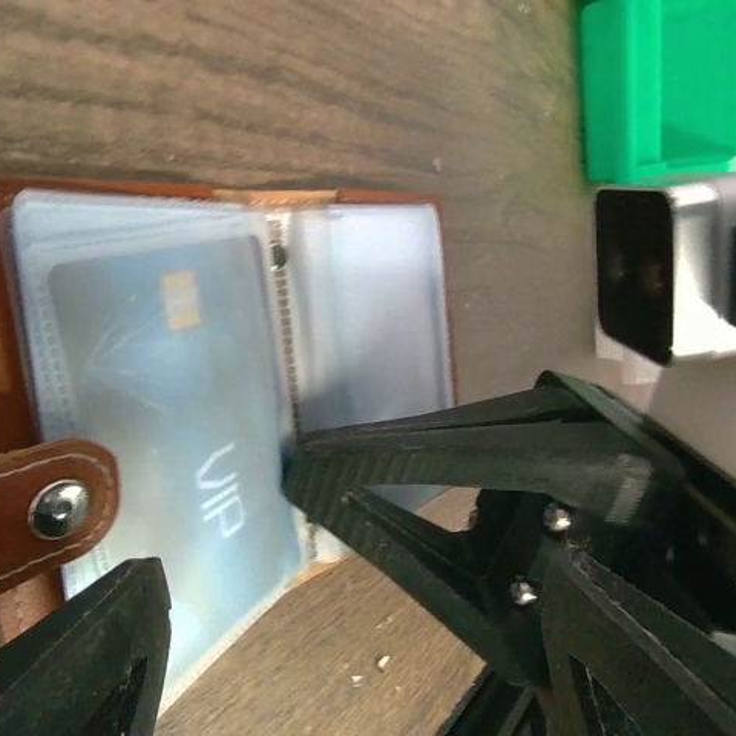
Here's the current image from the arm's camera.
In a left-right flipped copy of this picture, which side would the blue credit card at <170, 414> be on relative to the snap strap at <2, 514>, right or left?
left
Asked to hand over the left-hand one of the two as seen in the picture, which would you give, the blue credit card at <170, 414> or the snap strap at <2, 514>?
the snap strap
